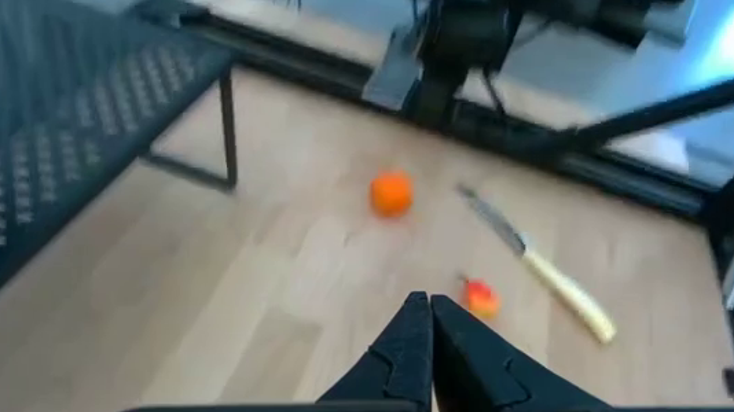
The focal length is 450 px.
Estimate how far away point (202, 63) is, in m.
0.32
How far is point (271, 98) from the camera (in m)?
0.52
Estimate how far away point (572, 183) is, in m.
0.53
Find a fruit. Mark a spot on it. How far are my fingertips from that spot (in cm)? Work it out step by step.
Where the fingertips would meet: pixel (425, 310), depth ≈ 11.0 cm
Fruit: pixel (391, 195), depth ≈ 43.1 cm
Ahead = object depth − fingertip depth = 43.1 − 11.0 = 32.1 cm
Right of the fingertips ≈ -0.4 cm
Down from the fingertips ≈ -5.4 cm
Straight-line distance = √(ahead² + right² + down²) = √(32.1² + (-0.4)² + (-5.4)²) = 32.6 cm
